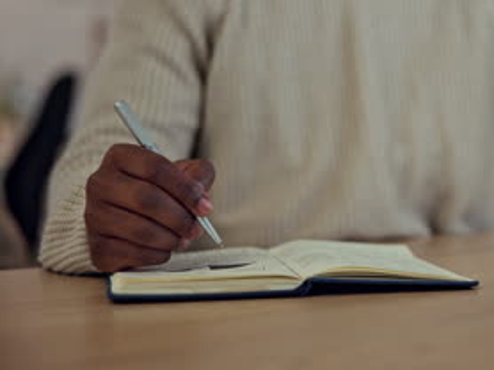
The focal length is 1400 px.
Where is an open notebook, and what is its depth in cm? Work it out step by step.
Location: (283, 273)
Edges: (112, 280), (471, 280)
Size in pixels = 471 - 112 = 359 px
Physical size ≈ 25.4 cm
Depth = focal length * physical size / size in pixels = 1400 * 25.4 / 359 = 99.1 cm
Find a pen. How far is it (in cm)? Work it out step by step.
Location: (153, 148)
Edges: (118, 102), (221, 244)
Size in pixels = sqrt((221 - 118)^2 + (244 - 102)^2) = 175 px
Physical size ≈ 13.4 cm
Depth = focal length * physical size / size in pixels = 1400 * 13.4 / 175 = 107.2 cm
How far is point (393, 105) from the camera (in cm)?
152.3
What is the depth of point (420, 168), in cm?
151.1
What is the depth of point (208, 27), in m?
1.438
